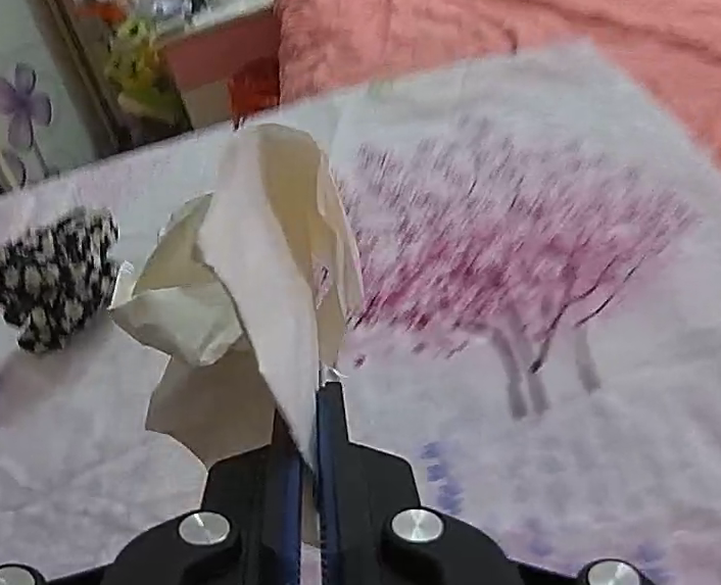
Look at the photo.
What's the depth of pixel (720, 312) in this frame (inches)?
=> 8.2 inches
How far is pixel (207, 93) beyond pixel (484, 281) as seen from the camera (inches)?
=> 63.4 inches
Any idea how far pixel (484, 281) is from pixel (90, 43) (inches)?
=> 84.1 inches
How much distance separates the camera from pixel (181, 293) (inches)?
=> 5.0 inches
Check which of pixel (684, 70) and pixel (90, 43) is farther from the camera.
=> pixel (90, 43)
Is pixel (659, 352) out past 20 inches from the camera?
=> no
